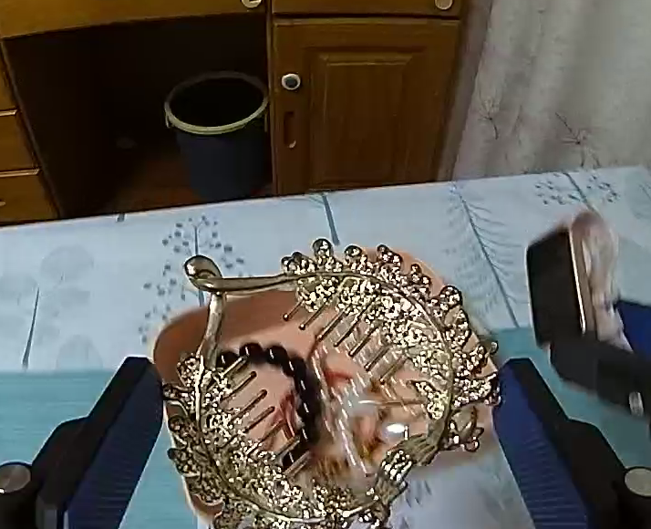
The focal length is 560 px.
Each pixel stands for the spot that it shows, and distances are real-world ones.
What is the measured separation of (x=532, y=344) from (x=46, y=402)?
1.061 ft

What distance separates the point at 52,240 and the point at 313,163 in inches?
30.09

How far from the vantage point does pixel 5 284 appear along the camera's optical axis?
37.8cm

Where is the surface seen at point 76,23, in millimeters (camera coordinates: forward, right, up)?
(825, -426, 404)

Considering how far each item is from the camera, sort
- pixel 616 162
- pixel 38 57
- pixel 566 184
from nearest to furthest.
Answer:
pixel 566 184
pixel 616 162
pixel 38 57

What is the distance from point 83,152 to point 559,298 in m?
1.306

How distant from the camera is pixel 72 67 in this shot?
115.0cm

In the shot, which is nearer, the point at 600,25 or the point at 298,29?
the point at 600,25

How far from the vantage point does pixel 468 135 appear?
96.7 centimetres

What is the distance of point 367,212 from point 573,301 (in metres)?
0.268

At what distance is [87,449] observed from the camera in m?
0.086

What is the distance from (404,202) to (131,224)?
0.215 meters

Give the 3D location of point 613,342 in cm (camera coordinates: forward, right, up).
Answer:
(16.8, 9.5, -2.7)

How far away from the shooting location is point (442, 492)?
30.0cm

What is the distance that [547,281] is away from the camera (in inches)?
7.43

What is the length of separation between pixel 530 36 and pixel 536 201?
0.374m

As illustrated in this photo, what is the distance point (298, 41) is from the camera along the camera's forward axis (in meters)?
0.906

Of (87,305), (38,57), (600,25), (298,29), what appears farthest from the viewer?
(38,57)

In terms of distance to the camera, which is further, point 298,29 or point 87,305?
point 298,29

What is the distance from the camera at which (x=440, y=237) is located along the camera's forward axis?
0.420 meters

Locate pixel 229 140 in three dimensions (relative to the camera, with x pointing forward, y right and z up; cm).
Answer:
(116.6, -20.5, 26.2)

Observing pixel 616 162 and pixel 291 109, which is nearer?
pixel 616 162

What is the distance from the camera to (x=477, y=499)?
29.7 cm
